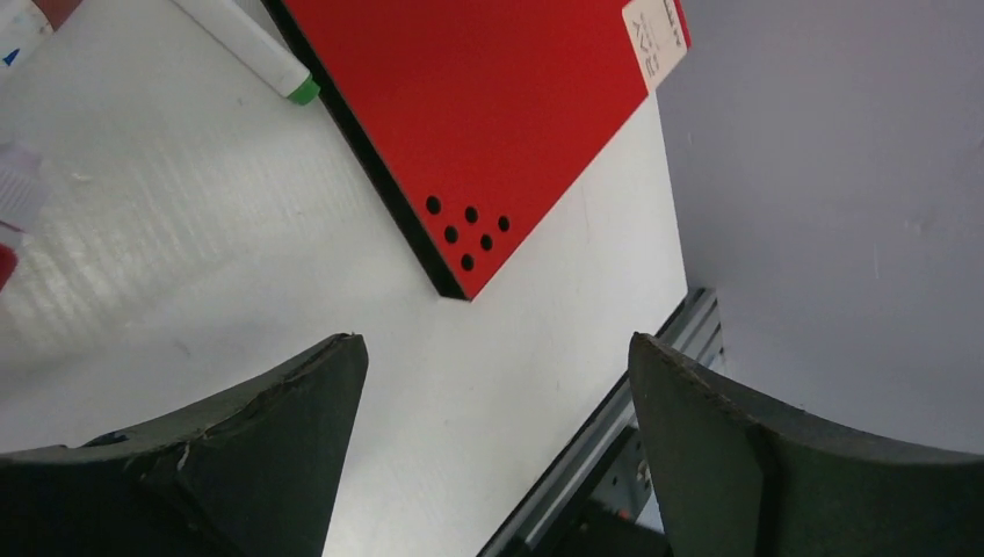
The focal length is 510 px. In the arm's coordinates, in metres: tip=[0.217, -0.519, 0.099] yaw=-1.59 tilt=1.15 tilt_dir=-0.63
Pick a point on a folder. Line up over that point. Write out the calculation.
Folder: at (487, 116)
Where the gripper would land: (344, 326)
Error right in the picture ≈ 0.064 m
Error up in the picture ≈ 0.093 m
Picture right, in the arm's axes = (cos(yaw), sin(yaw)) = (cos(-1.59), sin(-1.59)) = (-0.019, -1.000)
Picture up, in the arm's axes = (-sin(yaw), cos(yaw)) = (1.000, -0.019)
Move = error right * picture right + error up * picture up = 0.064 * (-0.019, -1.000) + 0.093 * (1.000, -0.019) = (0.092, -0.066) m
New position = tip + move = (0.217, -0.519) + (0.092, -0.066) = (0.309, -0.585) m
Distance to move = sqrt(0.092^2 + (-0.066)^2) = 0.113 m
Lined up to begin with (within 0.02 m)? 0.113 >= 0.02, so no
